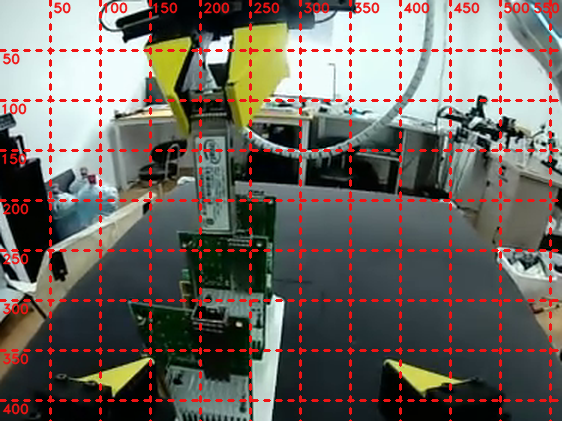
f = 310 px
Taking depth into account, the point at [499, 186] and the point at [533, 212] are 1.0 ft apart.
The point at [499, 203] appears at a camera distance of 5.4 ft.
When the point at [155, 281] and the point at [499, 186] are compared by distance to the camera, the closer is the point at [155, 281].
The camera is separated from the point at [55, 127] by 5.9 ft.
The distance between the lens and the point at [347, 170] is 7.9 ft.
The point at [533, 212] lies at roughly 5.0 ft from the camera.
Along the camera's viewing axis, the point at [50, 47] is 5.1 ft out.
